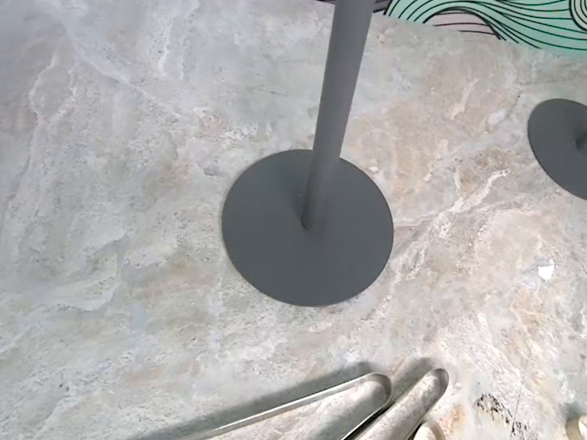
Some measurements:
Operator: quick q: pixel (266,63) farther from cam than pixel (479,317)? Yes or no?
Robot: yes
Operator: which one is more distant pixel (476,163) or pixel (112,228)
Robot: pixel (476,163)
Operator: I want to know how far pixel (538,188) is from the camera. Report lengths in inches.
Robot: about 18 inches
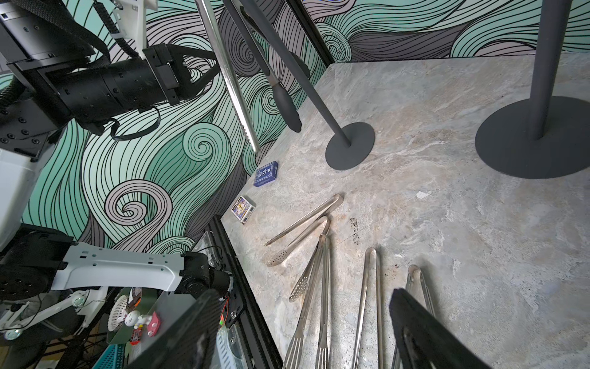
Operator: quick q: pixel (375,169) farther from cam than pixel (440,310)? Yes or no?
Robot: yes
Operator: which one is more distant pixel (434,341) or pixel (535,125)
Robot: pixel (535,125)
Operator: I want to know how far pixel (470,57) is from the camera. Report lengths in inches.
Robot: about 18 inches
